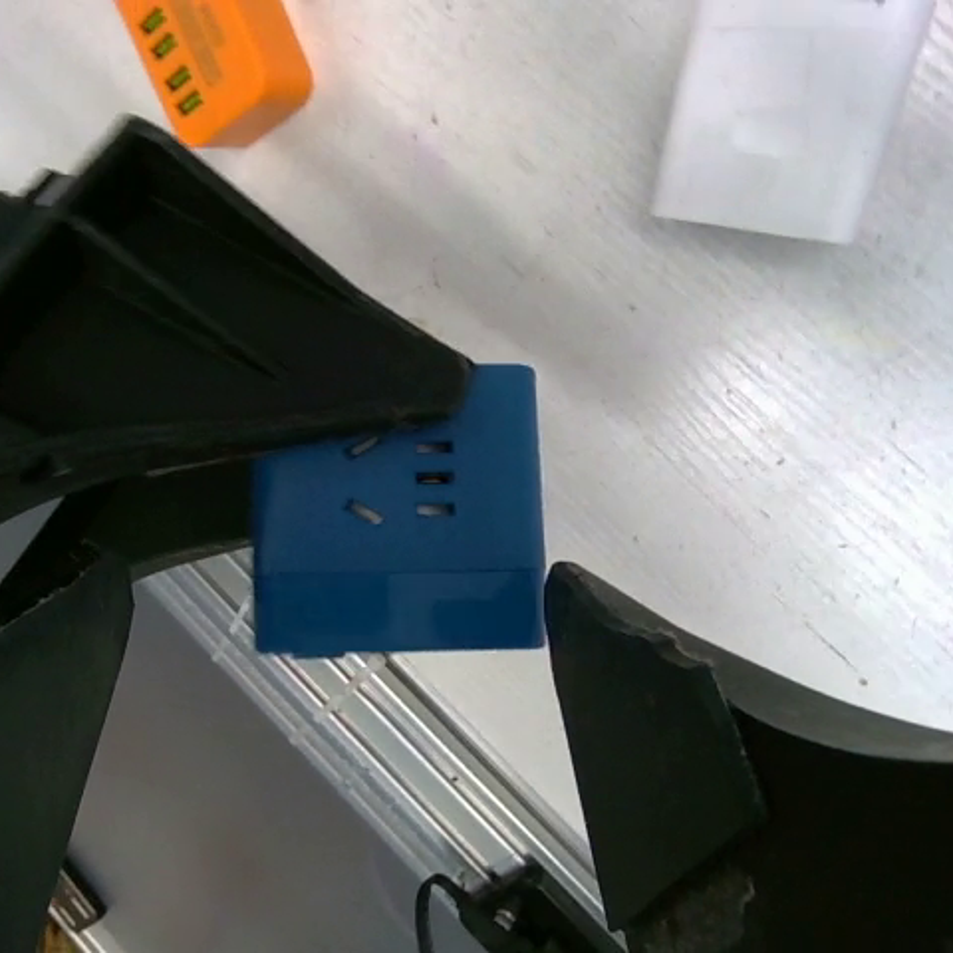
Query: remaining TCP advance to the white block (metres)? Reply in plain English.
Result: 0.116 metres more.
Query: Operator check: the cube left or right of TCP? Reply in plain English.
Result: Right!
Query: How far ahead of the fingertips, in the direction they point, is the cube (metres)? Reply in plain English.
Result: Around 0.011 metres to go.
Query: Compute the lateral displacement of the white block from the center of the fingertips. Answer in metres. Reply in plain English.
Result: Close to 0.114 metres right.
